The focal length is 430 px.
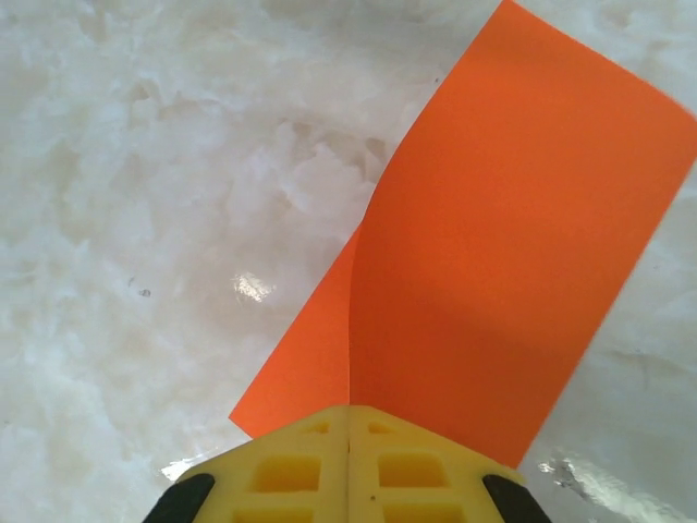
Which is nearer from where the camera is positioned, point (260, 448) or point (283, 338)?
point (260, 448)

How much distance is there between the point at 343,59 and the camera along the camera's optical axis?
203 mm

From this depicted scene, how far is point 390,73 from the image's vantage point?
0.643 ft

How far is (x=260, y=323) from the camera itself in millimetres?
175

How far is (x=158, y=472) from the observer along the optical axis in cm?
16.6

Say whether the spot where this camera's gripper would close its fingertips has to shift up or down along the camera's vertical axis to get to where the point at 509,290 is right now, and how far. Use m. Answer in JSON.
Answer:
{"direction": "up", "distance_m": 0.026}

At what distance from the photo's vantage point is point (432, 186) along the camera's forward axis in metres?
0.17

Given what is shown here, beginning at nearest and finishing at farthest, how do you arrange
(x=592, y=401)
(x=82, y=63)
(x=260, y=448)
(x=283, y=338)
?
(x=260, y=448), (x=592, y=401), (x=283, y=338), (x=82, y=63)

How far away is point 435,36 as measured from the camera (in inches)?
7.75

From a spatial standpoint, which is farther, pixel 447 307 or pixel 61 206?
pixel 61 206

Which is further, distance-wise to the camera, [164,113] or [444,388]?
[164,113]

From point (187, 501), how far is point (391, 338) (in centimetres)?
11.2

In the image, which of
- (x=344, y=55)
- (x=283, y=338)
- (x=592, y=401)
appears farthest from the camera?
(x=344, y=55)

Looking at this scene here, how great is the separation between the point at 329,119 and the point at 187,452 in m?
0.15

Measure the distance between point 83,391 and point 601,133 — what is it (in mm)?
239

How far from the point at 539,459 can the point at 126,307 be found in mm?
175

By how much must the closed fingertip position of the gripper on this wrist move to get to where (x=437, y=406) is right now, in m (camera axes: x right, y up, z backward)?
(0.031, -0.015, -0.059)

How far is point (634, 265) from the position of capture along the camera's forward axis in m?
0.15

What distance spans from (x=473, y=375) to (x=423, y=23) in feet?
0.53

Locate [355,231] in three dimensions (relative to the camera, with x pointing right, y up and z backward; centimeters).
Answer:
(0.3, 1.4, -17.8)

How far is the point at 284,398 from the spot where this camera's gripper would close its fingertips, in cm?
7.8

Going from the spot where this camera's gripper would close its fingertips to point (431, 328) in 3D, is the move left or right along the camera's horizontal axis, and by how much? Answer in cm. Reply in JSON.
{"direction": "right", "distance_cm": 3.0}

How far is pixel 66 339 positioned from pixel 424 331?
0.518 ft

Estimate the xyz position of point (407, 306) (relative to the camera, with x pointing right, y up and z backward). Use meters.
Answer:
(0.023, -0.016, -0.164)

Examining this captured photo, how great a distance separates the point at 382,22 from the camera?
205mm

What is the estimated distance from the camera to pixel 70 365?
0.19m

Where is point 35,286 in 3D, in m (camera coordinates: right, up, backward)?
(-0.149, -0.009, -0.202)
